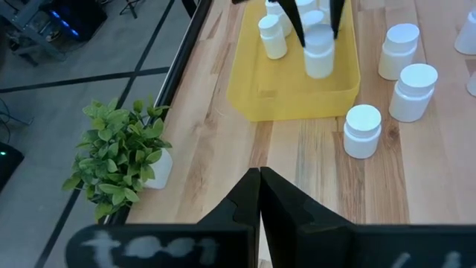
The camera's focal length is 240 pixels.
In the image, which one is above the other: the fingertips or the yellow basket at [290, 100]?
In the image, the yellow basket at [290, 100] is above the fingertips.
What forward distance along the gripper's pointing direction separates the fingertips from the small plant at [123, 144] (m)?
Around 0.199 metres to go.
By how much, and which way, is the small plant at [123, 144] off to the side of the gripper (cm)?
Looks like 16.6 centimetres to the left.
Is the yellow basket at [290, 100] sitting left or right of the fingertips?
I'm going with right.
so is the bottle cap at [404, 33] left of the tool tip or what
No.
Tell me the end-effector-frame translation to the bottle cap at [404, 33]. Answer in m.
Move the gripper 0.200 metres to the right, 0.075 metres up and 0.236 metres forward.
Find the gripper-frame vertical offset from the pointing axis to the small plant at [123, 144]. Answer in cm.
The gripper should go 6.4 centimetres down.
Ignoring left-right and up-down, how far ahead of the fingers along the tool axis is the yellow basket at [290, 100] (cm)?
Estimated 24.0 centimetres.
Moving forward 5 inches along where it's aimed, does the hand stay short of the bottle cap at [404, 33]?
Yes.
